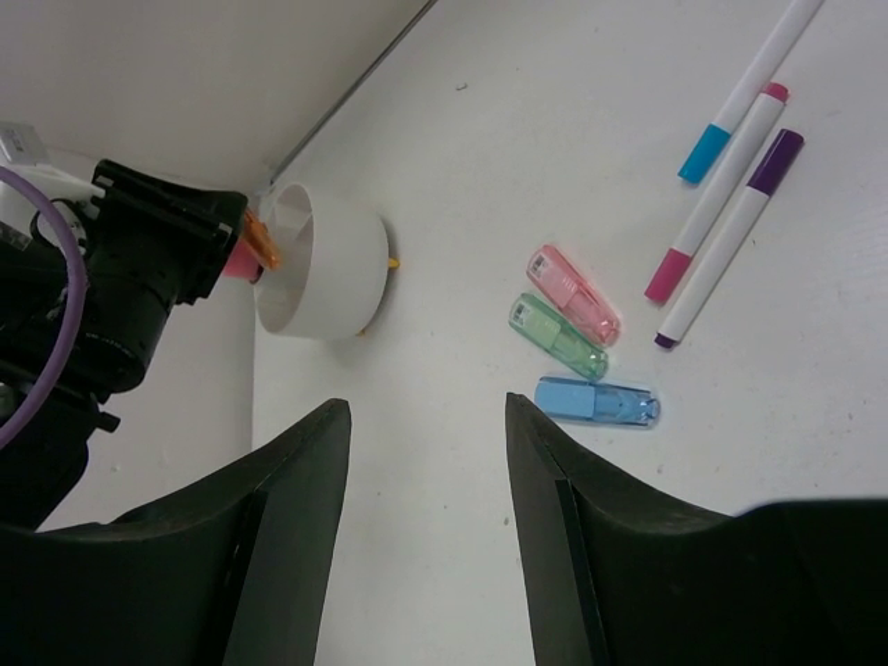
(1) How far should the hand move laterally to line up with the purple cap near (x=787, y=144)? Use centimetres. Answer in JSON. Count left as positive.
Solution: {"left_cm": -17.1}
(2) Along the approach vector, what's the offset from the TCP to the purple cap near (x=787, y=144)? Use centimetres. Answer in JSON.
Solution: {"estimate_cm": 15.8}
